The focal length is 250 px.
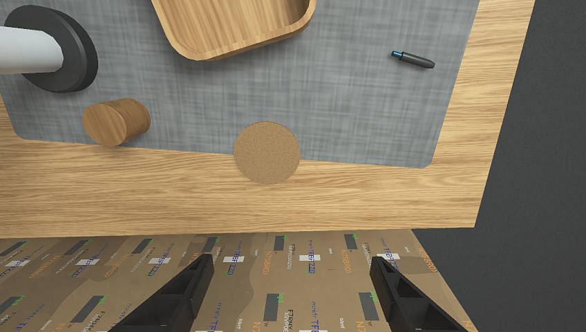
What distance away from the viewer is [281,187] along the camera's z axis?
14.03 inches

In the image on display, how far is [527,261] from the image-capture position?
1.149m

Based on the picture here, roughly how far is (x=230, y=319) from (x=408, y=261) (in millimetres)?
369

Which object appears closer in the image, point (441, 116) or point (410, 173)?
point (441, 116)

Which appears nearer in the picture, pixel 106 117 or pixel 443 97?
pixel 106 117

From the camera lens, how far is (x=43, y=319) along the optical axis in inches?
17.52

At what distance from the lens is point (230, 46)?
249 millimetres

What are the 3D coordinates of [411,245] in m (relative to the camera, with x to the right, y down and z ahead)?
(0.272, 0.182, 0.574)

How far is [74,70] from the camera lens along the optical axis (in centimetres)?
28.4

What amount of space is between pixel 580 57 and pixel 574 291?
1.120 metres

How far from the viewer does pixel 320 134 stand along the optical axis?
325 mm

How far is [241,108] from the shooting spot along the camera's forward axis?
315 millimetres

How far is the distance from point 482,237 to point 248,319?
114.3 cm

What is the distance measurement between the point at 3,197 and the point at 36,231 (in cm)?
6.7

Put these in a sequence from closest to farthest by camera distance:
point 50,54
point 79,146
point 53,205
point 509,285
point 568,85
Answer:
point 50,54 < point 79,146 < point 53,205 < point 568,85 < point 509,285

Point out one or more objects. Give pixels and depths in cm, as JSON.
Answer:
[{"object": "coaster", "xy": [267, 153], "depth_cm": 33.3}, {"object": "plug", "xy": [414, 59], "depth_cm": 28.0}, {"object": "cylinder", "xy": [116, 121], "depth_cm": 27.5}]

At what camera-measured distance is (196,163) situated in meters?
0.346

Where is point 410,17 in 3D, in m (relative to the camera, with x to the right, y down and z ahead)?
(0.128, -0.161, 0.272)
